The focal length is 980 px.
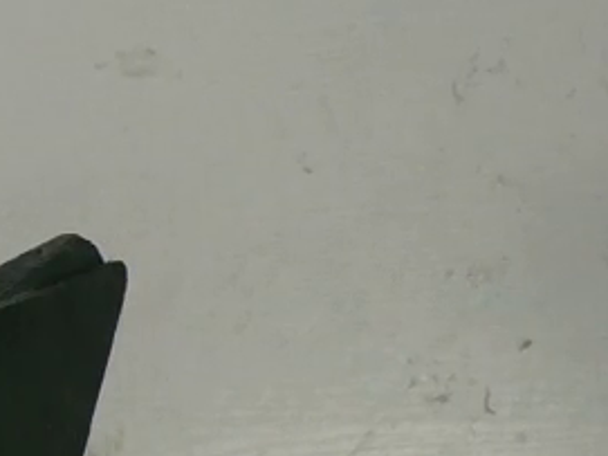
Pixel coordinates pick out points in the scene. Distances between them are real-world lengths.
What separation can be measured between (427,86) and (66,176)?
0.190 meters

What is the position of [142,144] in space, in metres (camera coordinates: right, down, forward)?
(-0.079, -0.043, 0.500)

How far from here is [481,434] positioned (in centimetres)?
40.2

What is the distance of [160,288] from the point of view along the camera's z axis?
47.2 cm

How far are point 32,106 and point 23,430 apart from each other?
0.432m

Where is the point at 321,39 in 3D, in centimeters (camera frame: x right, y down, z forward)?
(1.0, -9.5, 48.5)

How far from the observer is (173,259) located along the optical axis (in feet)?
1.556

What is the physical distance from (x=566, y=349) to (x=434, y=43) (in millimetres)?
159

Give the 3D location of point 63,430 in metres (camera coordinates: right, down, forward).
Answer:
(-0.031, 0.026, 0.137)

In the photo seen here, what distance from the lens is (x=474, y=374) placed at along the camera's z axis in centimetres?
41.0

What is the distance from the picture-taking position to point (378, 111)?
0.462 meters

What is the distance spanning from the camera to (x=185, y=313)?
46.4cm

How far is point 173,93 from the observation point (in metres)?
0.504

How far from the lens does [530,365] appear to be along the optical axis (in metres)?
0.403

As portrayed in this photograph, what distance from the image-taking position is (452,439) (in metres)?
0.405

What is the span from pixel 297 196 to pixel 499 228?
0.097m

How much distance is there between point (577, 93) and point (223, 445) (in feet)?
0.725
